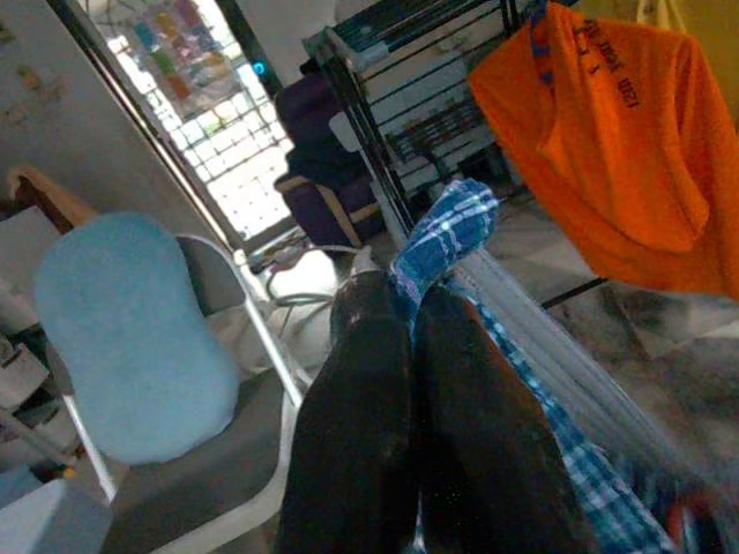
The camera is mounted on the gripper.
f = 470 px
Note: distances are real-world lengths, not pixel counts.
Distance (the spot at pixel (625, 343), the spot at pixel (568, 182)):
18.7 inches
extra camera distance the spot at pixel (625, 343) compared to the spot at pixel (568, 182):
10.9 inches
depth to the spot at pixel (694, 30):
24.4 inches
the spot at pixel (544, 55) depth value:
27.6 inches
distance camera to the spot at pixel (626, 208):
27.7 inches
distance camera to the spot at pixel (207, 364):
31.0 inches
